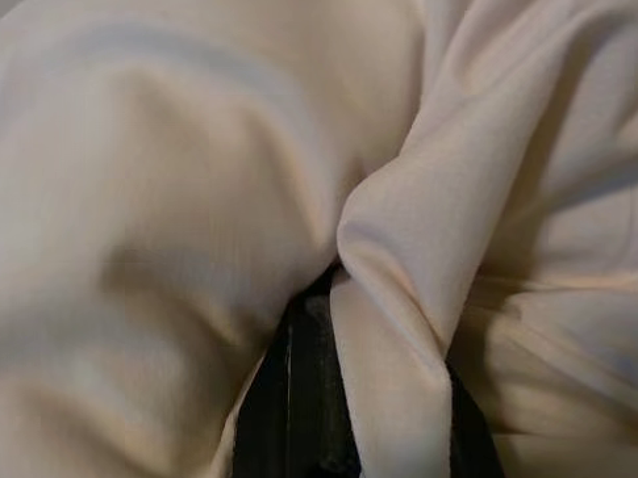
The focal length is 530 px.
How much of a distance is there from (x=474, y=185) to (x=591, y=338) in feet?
0.129

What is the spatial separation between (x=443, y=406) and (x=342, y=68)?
0.056m

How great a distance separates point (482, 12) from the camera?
8.6 centimetres

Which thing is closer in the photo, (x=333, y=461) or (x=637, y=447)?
(x=333, y=461)

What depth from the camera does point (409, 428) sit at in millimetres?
66

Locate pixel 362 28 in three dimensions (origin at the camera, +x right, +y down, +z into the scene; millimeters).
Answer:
(8, -38, 95)

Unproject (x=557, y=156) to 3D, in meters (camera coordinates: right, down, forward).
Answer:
(0.037, -0.013, 0.084)

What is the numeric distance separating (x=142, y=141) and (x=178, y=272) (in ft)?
0.067

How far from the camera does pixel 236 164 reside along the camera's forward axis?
8.0 centimetres

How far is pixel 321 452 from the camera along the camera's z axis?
6.5cm

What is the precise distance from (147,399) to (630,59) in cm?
8.4

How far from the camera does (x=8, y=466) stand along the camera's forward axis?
0.062 meters

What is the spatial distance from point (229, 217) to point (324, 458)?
0.035 meters

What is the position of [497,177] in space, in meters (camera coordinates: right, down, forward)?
(0.025, -0.009, 0.077)

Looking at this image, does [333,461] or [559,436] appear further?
[559,436]

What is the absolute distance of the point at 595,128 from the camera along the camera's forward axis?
8.2cm

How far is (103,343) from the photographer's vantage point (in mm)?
69

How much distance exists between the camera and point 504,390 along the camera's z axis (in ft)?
0.311

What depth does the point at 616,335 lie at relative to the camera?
9.3 cm

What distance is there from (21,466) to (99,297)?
0.86 inches

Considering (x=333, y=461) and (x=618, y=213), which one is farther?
(x=618, y=213)
